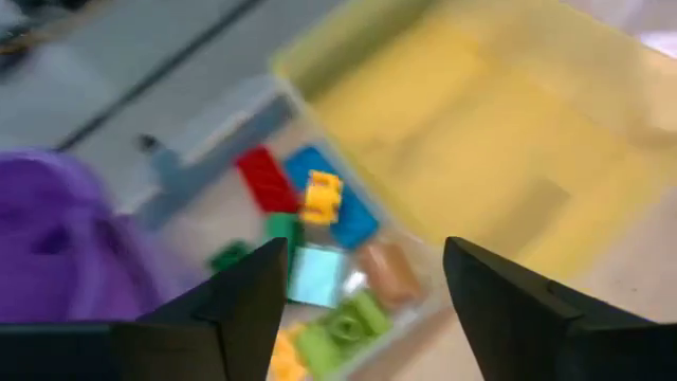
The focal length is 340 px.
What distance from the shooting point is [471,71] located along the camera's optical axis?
1.024ft

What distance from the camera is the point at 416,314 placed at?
243 mm

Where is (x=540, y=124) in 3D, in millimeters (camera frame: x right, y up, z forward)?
(164, 57, 280)

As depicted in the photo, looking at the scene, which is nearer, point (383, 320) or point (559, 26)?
point (383, 320)

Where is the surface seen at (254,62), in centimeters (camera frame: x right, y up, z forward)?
(-9.5, 14.3, 37.5)

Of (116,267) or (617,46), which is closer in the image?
(116,267)

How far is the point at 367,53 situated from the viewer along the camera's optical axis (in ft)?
1.098

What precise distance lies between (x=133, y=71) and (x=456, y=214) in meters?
0.414

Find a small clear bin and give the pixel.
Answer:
(229, 133)

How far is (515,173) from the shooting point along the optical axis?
0.881ft

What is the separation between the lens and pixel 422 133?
0.977 ft

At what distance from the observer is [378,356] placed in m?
0.238

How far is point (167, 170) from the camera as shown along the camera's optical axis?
288 millimetres

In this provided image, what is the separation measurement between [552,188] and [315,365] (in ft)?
0.700

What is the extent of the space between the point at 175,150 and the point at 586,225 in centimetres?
32.9

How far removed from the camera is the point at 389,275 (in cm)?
23.2

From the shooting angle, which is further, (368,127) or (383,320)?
(368,127)

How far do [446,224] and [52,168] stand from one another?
0.254m
